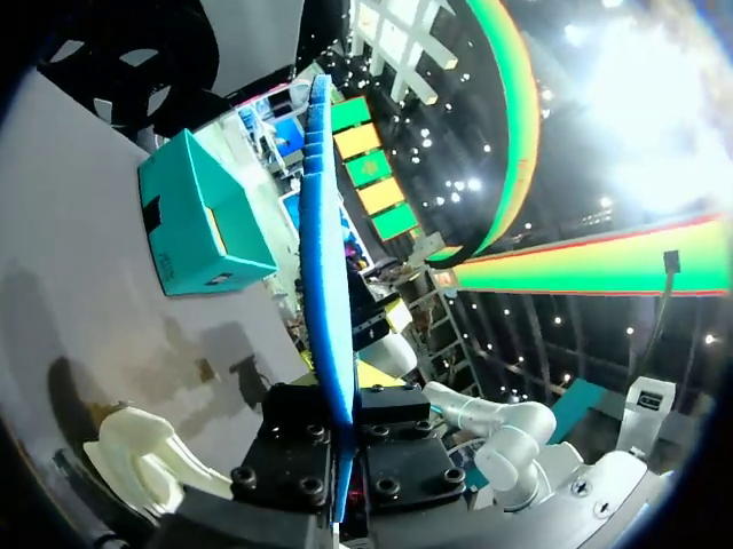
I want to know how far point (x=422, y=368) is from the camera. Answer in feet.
7.8 feet.
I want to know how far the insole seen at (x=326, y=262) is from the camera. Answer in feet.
0.2 feet.
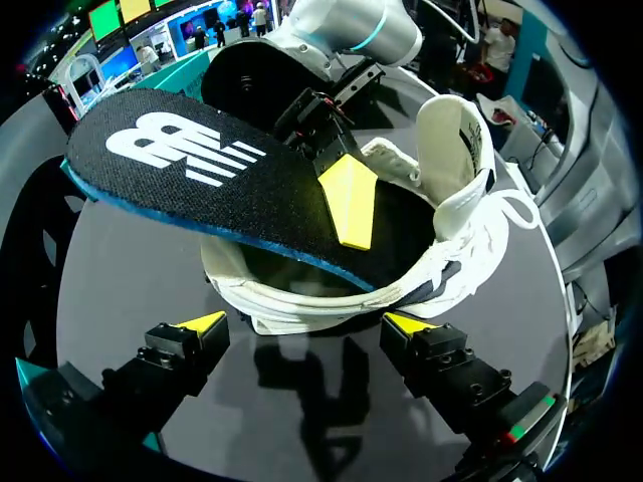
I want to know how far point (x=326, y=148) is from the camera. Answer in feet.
0.3 feet.
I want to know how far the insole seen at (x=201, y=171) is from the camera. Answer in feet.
0.2 feet.
